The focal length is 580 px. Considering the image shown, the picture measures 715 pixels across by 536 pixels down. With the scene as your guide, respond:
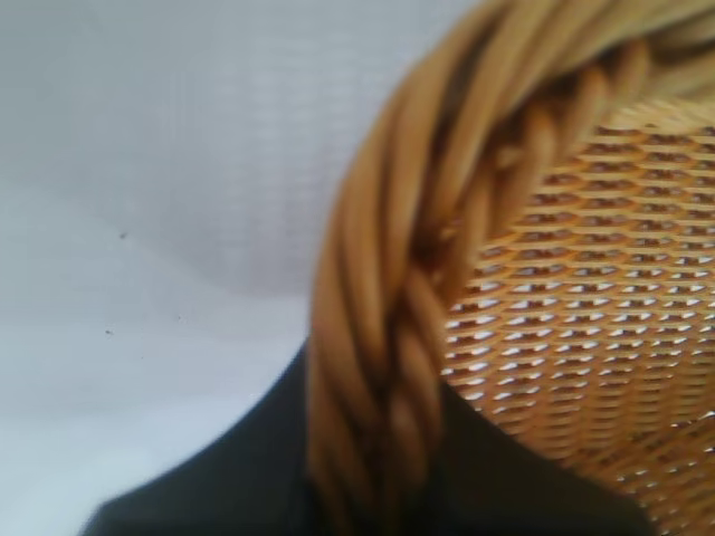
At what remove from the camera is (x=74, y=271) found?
0.605 feet

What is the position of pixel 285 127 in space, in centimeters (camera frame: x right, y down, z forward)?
(-2.6, -4.1, 18.9)

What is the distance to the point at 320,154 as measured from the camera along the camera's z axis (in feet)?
0.641

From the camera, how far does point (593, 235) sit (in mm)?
186

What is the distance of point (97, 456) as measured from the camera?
0.691 ft

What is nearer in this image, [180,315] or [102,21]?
[102,21]

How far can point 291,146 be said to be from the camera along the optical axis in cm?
19.2

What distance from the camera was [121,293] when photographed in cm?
19.2

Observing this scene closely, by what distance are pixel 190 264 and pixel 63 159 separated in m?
0.050

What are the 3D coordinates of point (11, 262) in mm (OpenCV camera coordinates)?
(-108, 3, 177)

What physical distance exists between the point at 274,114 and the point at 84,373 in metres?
0.109

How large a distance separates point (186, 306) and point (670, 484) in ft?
0.594

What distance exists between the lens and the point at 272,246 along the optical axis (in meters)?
0.202

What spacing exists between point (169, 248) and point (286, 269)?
4.1 cm

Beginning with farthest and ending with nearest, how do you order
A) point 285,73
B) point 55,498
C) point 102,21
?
point 55,498 → point 285,73 → point 102,21

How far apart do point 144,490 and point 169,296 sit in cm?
14.1

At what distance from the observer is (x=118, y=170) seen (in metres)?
0.178

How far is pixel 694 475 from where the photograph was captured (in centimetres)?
20.7

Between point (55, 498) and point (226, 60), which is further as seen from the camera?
point (55, 498)

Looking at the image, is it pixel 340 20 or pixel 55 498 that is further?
pixel 55 498

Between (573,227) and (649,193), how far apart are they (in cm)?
2.7

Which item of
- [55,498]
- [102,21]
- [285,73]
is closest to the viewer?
[102,21]

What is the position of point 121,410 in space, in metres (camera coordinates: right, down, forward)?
(-0.087, 0.056, 0.207)
